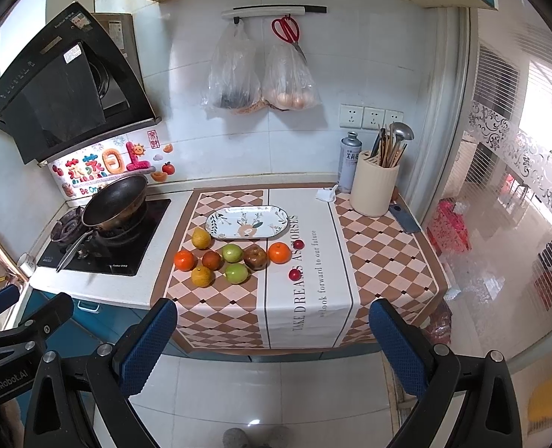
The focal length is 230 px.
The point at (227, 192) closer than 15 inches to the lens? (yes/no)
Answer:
No.
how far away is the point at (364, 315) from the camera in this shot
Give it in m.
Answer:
0.584 meters.
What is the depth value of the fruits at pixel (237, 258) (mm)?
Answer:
644 millimeters.
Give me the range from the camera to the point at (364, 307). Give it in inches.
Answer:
21.9 inches.
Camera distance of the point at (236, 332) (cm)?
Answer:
62.4 centimeters.
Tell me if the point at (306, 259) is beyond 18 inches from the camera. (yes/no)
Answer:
Yes.
